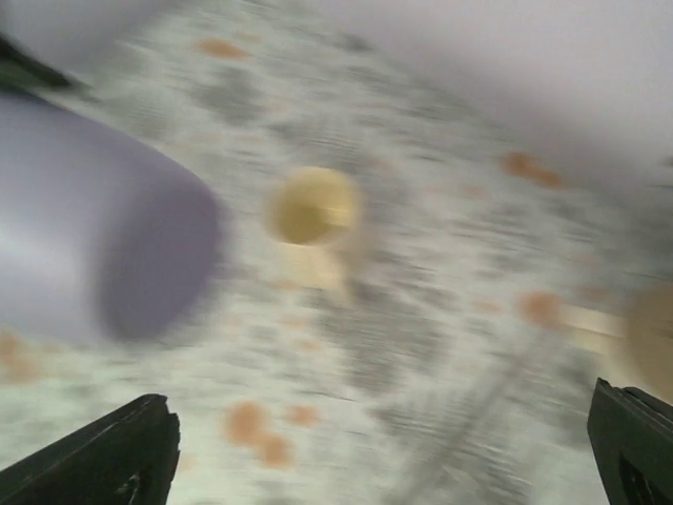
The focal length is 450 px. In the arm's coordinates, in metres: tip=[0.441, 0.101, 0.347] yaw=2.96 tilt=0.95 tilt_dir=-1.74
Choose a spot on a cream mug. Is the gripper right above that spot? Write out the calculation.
Cream mug: pixel (314, 207)
Where the gripper would land: (403, 486)
Gap right in the picture ≈ -0.091 m
Gap up in the picture ≈ 0.263 m
Picture right, in the arm's axes = (cos(yaw), sin(yaw)) = (cos(2.96), sin(2.96)) = (-0.984, 0.181)
Picture up, in the arm's axes = (-sin(yaw), cos(yaw)) = (-0.181, -0.984)
Move = gap right × picture right + gap up × picture up = -0.091 × (-0.984, 0.181) + 0.263 × (-0.181, -0.984) = (0.042, -0.275) m
New position = tip + move = (0.441, 0.101) + (0.042, -0.275) = (0.483, -0.174) m
Length of the move = √(0.042² + (-0.275)²) = 0.278 m
Lined up (within 0.02 m)? 0.278 ≥ 0.02, so no
